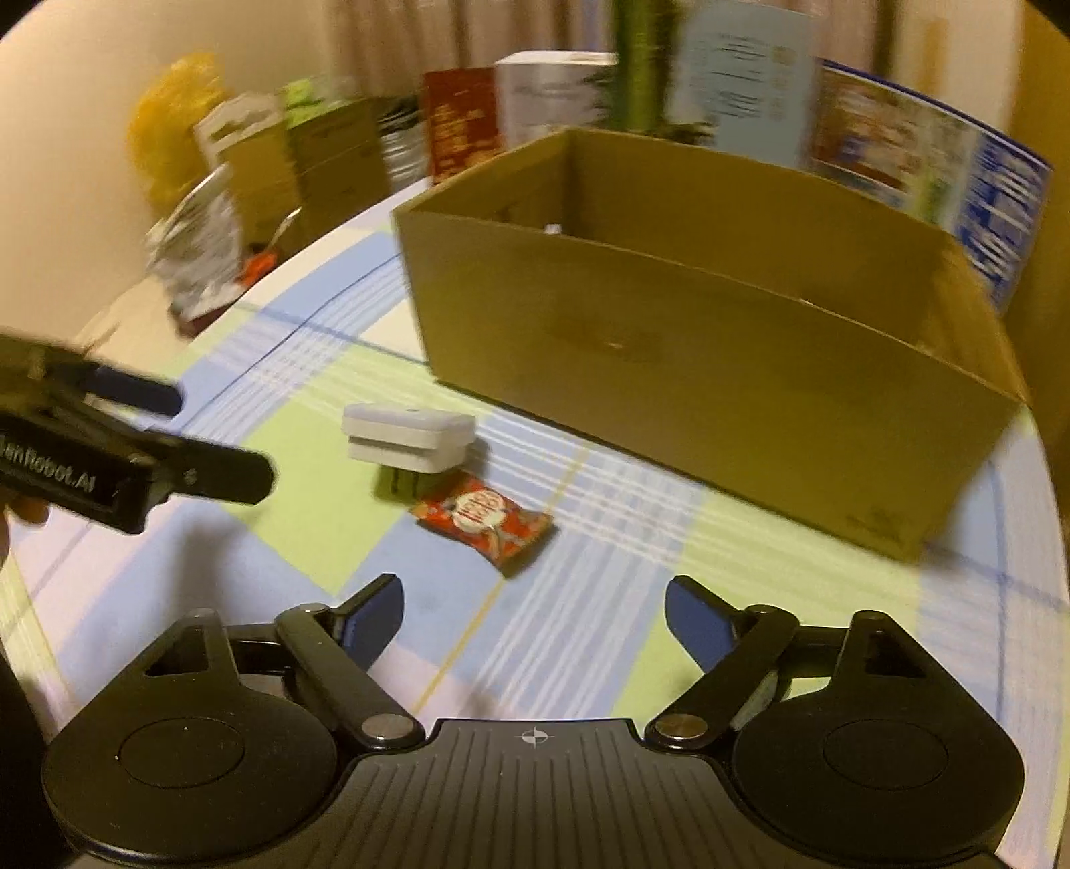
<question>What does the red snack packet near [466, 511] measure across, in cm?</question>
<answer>Roughly 3.0 centimeters.</answer>
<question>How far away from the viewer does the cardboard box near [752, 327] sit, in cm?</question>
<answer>Roughly 18.7 centimeters.</answer>
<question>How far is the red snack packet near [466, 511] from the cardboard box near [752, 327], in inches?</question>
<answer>Roughly 6.3 inches.</answer>
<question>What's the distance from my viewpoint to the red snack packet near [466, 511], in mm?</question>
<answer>Roughly 248 millimeters.</answer>
